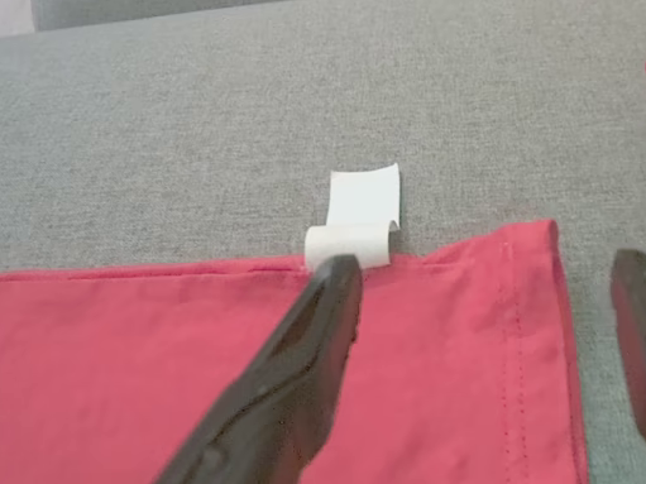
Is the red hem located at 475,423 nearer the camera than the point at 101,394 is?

Yes.

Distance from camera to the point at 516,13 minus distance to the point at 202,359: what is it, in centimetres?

Something like 9.2 cm.

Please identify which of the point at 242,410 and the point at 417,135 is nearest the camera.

Should be the point at 242,410.

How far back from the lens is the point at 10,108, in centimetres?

31.1 cm from the camera.

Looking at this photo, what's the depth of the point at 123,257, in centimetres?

23.0 cm or so.

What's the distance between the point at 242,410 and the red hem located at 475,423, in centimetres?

roughly 9.9 cm

